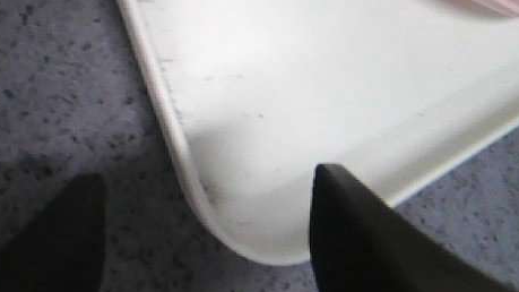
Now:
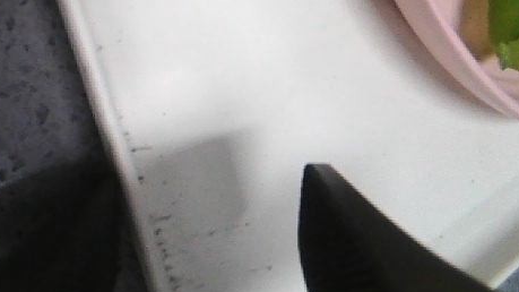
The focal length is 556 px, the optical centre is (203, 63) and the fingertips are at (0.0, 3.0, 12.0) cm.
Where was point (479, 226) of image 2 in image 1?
[463, 108]
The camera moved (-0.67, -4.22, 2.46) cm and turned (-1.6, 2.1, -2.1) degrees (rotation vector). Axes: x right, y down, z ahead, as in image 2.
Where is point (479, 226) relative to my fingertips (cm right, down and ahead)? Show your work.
Match in image 1: (463, 108)
Lens distortion: small
Corrected for the turn = (463, 108) rotated by (1.6, -2.1, 2.1) degrees = (437, 101)
Shift in y = 101 - 226 = -125 px
Pixels from centre = 101 - 63 = 38 px
Depth = (focal length * move down - pixels from centre * move ahead) / shift = (556 * (-4.22) - 38 * 2.46) / (-125) = (-2346.32 - 93.48) / (-125) = -2439.8 / (-125) = 19.5 cm
Right of the camera = (x - centre x) * depth / focal length = (479 - 203) * 19.5 / 556 = 9.7 cm
Down from the camera = (y - centre y) * depth / focal length = (226 - 63) * 19.5 / 556 = 5.7 cm
Offset = (right, down, depth) - fingertips = (9.7, 5.7, 19.5) - (0.0, 3.0, 12.0) = (9.7, 2.7, 7.5) cm
Between the fingers? no
